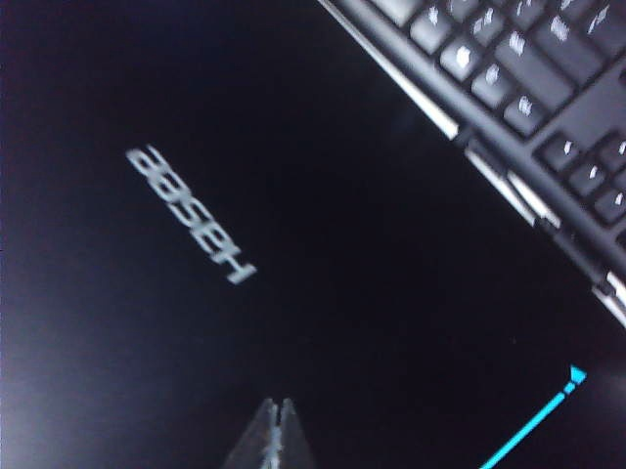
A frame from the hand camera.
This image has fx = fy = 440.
Next, the distance between the spot at pixel (x=427, y=48) and the spot at pixel (x=536, y=154). Use centimetres. Number only.
8.8
Work out how far the spot at pixel (x=462, y=181) is from the spot at pixel (x=525, y=133). Use centimetres. Number only.
4.8
Depth to the spot at pixel (x=427, y=48), please. Use centimetres. Number only.
26.3
Checking: how far is the spot at pixel (x=460, y=86) from my camera right now, in centimetres? Number only.
26.1
I'm checking: the spot at pixel (x=536, y=154) further than 11 centimeters from the camera? Reply YES or NO.
YES.
Need depth of the spot at pixel (x=588, y=63) from the camera. Use centimetres. Number only.
24.1
Taking depth into account, what's the distance between the spot at pixel (x=508, y=89) and the spot at pixel (x=588, y=63), in centimetres? Number only.
4.2
